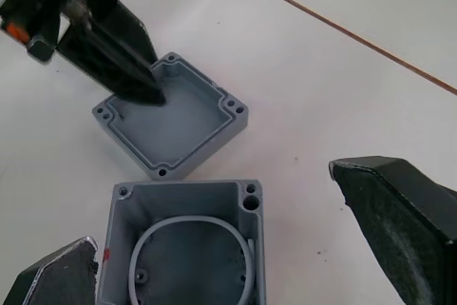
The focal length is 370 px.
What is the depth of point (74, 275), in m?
0.091
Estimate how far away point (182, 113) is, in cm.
23.2
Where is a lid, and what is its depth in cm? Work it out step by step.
Location: (170, 122)
Endpoints: (127, 152), (213, 81)
Size in the image = √((213 - 127)² + (152 - 81)²) = 112 px
Actual size ≈ 6.9 cm
Distance from the camera = focal length × actual size / size in the image = 370 × 6.9 / 112 = 22.8 cm
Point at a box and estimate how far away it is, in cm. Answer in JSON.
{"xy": [186, 282], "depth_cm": 18.2}
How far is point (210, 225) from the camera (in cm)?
19.0
